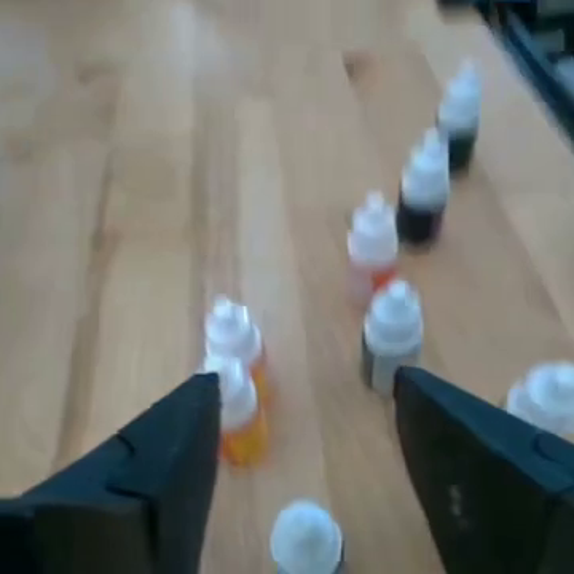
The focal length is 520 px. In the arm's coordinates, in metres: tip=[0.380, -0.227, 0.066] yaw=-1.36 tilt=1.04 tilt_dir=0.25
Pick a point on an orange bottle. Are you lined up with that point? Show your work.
Orange bottle: pixel (238, 410)
Going straight down, the gripper lands at: (303, 498)
Error right in the image ≈ -0.018 m
Error up in the image ≈ 0.014 m
Image right, in the arm's axes = (cos(yaw), sin(yaw)) = (cos(-1.36), sin(-1.36)) = (0.209, -0.978)
Image up, in the arm's axes = (-sin(yaw), cos(yaw)) = (0.978, 0.209)
Move = error right × image right + error up × image up = -0.018 × (0.209, -0.978) + 0.014 × (0.978, 0.209) = (0.010, 0.021) m
Target = tip + move = (0.380, -0.227) + (0.010, 0.021) = (0.390, -0.206) m
Length of the move = √(0.010² + 0.021²) = 0.023 m
Lined up (within 0.02 m)? 0.023 ≥ 0.02, so no
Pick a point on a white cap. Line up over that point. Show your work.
White cap: pixel (303, 534)
Going straight down, the gripper lands at: (303, 498)
Error right in the image ≈ -0.002 m
Error up in the image ≈ -0.022 m
Image right, in the arm's axes = (cos(yaw), sin(yaw)) = (cos(-1.36), sin(-1.36)) = (0.209, -0.978)
Image up, in the arm's axes = (-sin(yaw), cos(yaw)) = (0.978, 0.209)
Move = error right × image right + error up × image up = -0.002 × (0.209, -0.978) + (-0.022) × (0.978, 0.209) = (-0.022, -0.003) m
Target = tip + move = (0.380, -0.227) + (-0.022, -0.003) = (0.358, -0.230) m
Length of the move = √((-0.022)² + (-0.003)²) = 0.022 m
Lined up already (within 0.02 m)? 0.022 ≥ 0.02, so no
